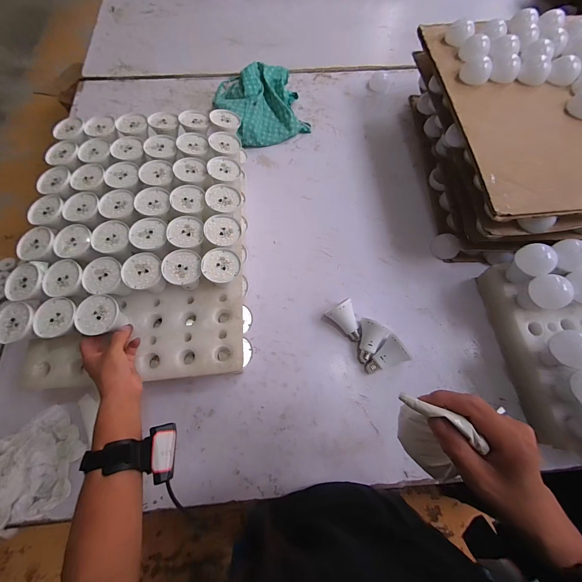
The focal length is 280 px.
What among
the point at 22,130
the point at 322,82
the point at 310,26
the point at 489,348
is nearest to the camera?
the point at 489,348

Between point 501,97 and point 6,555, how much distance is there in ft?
6.983

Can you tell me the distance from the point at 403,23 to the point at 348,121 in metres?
0.625

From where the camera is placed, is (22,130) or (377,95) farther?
(22,130)

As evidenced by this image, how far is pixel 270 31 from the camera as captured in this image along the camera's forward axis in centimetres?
111.8

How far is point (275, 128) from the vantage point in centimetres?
83.7

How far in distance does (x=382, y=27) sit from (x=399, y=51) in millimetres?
175

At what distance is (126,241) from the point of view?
0.493 m

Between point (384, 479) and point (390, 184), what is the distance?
692 millimetres

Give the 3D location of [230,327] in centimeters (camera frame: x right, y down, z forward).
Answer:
(-10.8, 6.5, 50.3)

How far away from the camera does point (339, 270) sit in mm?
697

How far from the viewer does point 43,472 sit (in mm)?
517

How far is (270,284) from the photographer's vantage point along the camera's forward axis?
26.87 inches

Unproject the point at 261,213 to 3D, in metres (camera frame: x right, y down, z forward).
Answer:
(-0.078, -0.206, 0.757)

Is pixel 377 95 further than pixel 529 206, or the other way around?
pixel 377 95

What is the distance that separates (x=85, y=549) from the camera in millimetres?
280

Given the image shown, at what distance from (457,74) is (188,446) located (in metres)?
1.009

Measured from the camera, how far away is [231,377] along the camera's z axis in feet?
1.978

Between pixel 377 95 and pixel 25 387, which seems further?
pixel 377 95

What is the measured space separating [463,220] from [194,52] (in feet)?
3.693

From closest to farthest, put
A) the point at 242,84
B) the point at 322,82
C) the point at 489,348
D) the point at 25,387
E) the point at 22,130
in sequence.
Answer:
the point at 25,387 → the point at 489,348 → the point at 242,84 → the point at 322,82 → the point at 22,130

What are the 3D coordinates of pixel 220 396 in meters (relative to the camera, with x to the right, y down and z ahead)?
(-0.146, 0.219, 0.589)

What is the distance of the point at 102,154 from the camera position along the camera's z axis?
1.871 ft
